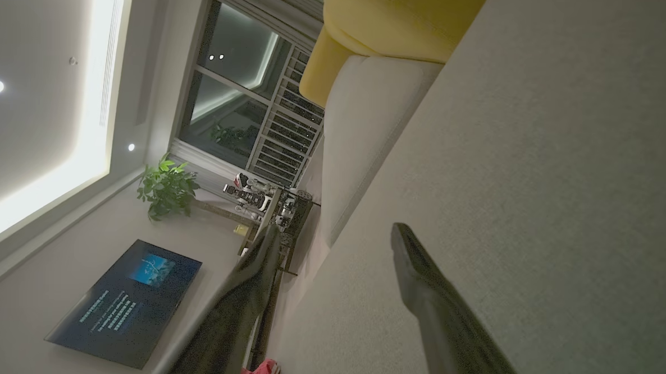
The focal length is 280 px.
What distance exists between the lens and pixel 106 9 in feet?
7.101

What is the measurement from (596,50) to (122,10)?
125.92 inches

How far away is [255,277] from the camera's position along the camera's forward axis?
82mm

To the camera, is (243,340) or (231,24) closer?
(243,340)

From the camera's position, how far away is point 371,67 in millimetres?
1088

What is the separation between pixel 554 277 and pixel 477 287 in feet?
0.164

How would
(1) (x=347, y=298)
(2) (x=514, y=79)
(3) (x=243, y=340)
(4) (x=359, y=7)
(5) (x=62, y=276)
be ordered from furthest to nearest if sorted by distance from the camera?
(5) (x=62, y=276) > (4) (x=359, y=7) > (1) (x=347, y=298) > (2) (x=514, y=79) > (3) (x=243, y=340)

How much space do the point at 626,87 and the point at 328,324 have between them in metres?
0.394

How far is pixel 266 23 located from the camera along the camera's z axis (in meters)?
2.962

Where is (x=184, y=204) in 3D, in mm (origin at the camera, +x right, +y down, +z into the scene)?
(-1713, 204, 3195)

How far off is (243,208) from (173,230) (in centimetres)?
84.0

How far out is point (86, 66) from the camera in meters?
2.260

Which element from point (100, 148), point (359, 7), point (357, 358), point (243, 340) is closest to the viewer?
point (243, 340)

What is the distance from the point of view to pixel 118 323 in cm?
204.1

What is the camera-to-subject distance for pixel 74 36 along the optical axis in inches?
80.60

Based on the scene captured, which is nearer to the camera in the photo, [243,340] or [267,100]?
[243,340]

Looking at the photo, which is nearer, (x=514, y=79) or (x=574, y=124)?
(x=574, y=124)

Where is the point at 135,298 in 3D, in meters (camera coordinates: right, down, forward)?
(-1.617, 0.916, 2.228)

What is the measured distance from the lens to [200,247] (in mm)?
2974

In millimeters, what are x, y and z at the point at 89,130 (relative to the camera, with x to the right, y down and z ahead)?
(-2331, -542, 2573)

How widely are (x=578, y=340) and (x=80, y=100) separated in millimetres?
3326

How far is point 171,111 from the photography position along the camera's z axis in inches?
132.18

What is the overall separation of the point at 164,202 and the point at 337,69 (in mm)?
2386
